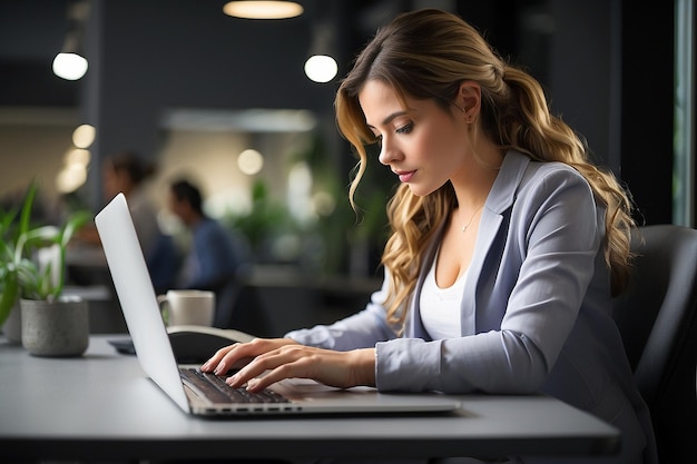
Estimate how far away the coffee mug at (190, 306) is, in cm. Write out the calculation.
Edge pixels: (159, 306), (215, 307)
Actual span: about 12.9 cm
Span in pixels = sqrt((215 - 159)^2 + (307 - 306)^2) = 56 px
Focal length: about 960 px
Depth = focal length * actual span / span in pixels = 960 * 12.9 / 56 = 221.1 cm
